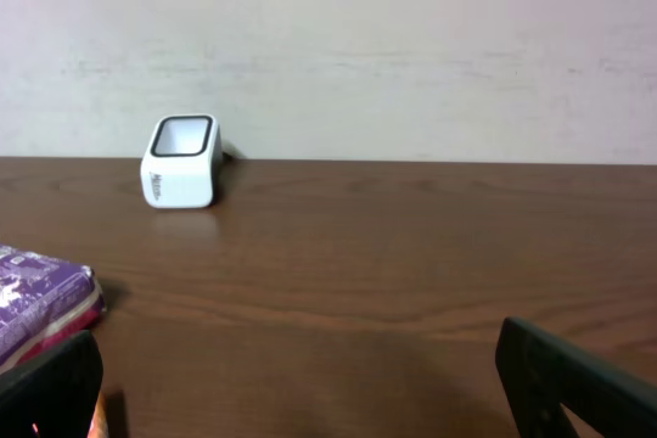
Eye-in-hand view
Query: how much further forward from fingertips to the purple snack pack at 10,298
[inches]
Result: About 6.2 inches.
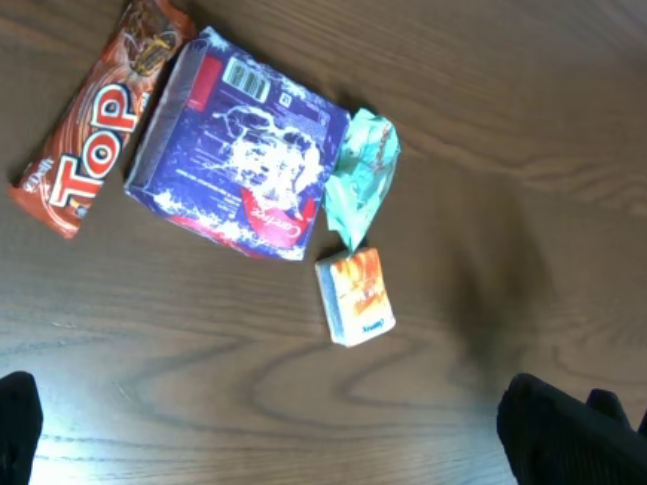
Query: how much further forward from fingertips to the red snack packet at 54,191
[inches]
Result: About 8.3 inches.
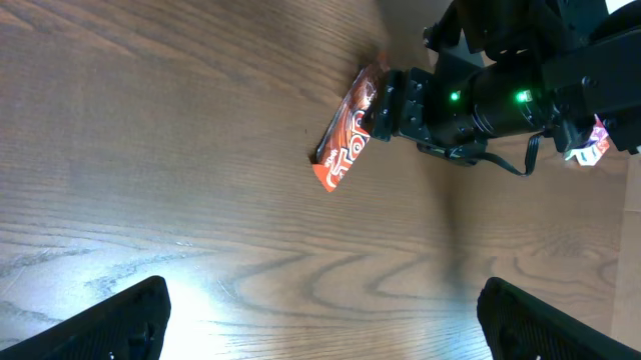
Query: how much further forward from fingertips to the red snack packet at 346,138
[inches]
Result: About 12.0 inches.
